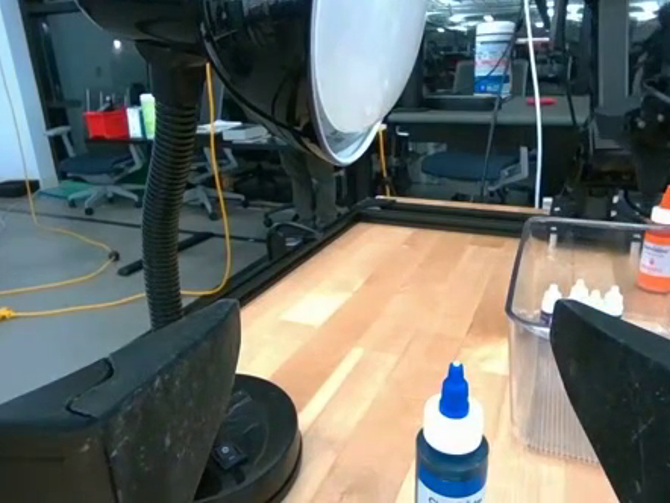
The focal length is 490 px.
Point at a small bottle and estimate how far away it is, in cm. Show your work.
Pixel: (450, 441)
Opposite edges: (419, 431), (482, 434)
Size in pixels = √((482 − 419)² + (434 − 431)²) = 63 px
Physical size ≈ 2.8 cm
Depth = focal length × physical size / size in pixels = 490 × 2.8 / 63 = 21.8 cm
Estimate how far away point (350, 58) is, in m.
0.186
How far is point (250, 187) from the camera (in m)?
2.790
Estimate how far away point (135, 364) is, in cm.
7.2
